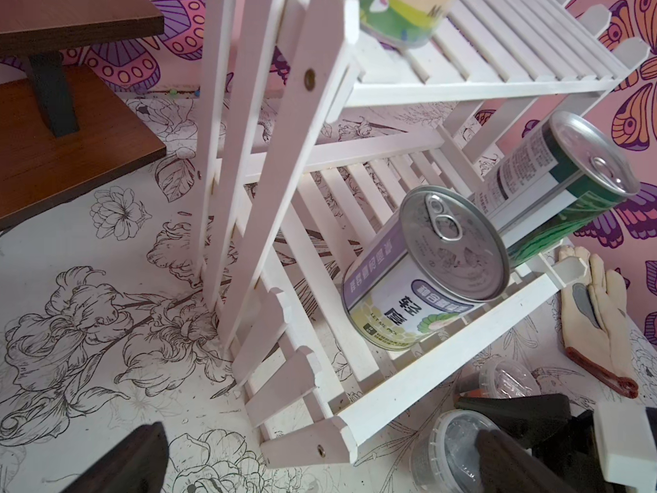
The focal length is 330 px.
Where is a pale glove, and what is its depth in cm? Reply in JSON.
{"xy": [595, 327], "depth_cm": 53.2}
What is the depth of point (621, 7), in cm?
55.8
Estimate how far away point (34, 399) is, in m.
0.256
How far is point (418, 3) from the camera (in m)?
0.115
